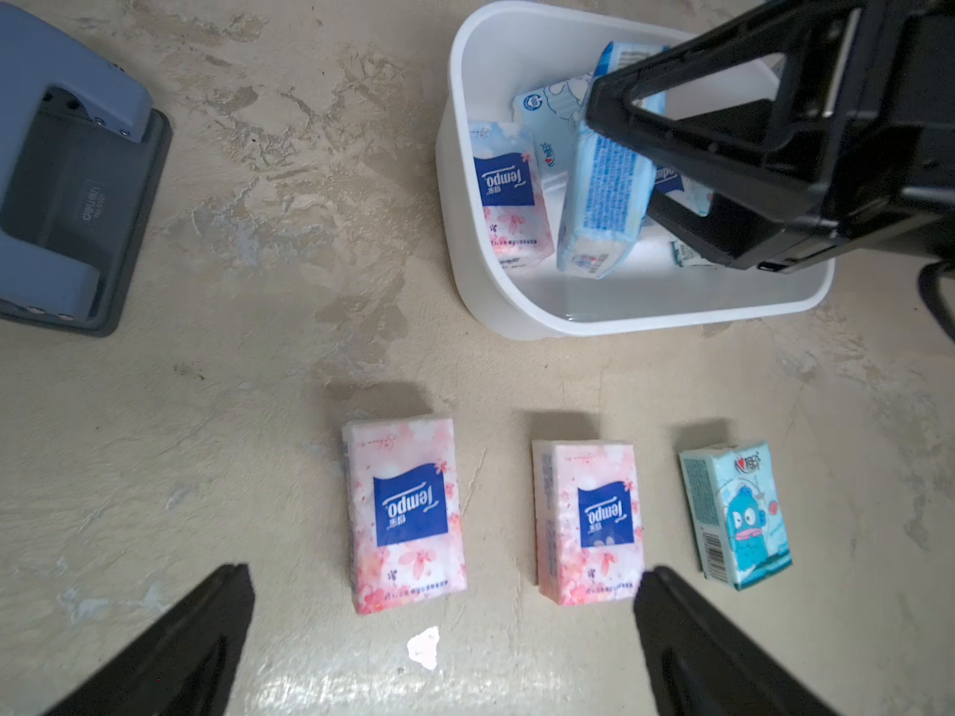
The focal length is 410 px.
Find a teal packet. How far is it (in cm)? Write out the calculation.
Position in the image: (734, 516)
Endpoints: (693, 524), (779, 506)
Size in pixels = sqrt((779 - 693)^2 + (524 - 506)^2) = 88 px
Real size ≈ 5.1 cm
Distance from the camera = focal length * real size / size in pixels = 410 * 5.1 / 88 = 23.8 cm
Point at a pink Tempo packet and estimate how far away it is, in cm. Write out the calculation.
Position in the image: (508, 190)
Endpoints: (495, 122), (526, 264)
Size in pixels = sqrt((526 - 495)^2 + (264 - 122)^2) = 145 px
Real size ≈ 7.7 cm
Distance from the camera = focal length * real size / size in pixels = 410 * 7.7 / 145 = 21.8 cm
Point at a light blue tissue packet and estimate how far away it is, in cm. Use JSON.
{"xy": [601, 190], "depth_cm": 17.1}
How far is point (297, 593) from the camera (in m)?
0.186
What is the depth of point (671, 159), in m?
0.148
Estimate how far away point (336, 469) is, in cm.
20.0
